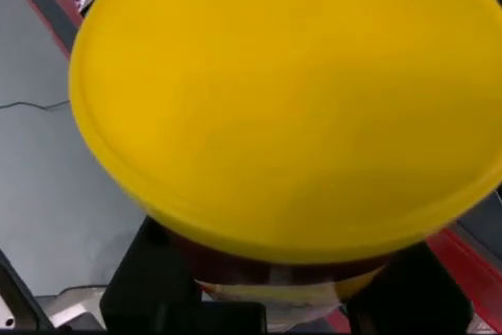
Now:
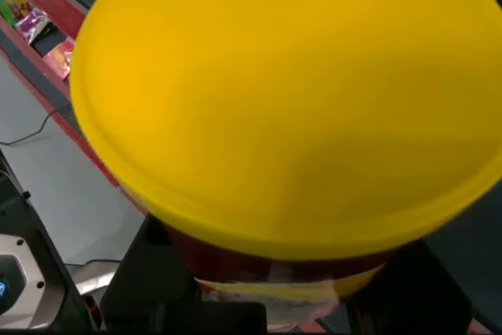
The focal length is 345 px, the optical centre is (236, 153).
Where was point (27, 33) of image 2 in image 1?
[78, 3]
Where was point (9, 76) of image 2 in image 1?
[50, 47]
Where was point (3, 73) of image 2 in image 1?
[45, 44]
